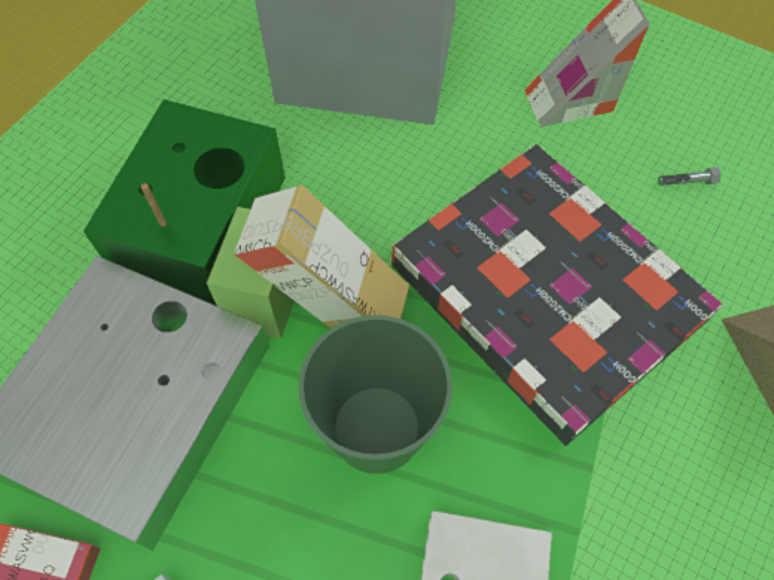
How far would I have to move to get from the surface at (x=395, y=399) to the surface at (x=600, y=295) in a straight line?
approximately 16cm
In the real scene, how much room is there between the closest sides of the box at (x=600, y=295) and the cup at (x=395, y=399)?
approximately 5cm
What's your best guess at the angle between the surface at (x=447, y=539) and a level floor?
approximately 0°
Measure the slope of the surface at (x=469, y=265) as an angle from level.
approximately 0°
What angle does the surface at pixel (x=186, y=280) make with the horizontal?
approximately 90°
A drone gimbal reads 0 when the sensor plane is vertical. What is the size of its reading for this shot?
approximately 62°
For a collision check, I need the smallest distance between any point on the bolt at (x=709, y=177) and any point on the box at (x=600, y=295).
approximately 6cm
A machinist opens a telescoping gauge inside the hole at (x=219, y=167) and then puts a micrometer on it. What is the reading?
approximately 4cm
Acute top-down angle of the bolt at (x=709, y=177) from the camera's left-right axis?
approximately 7°
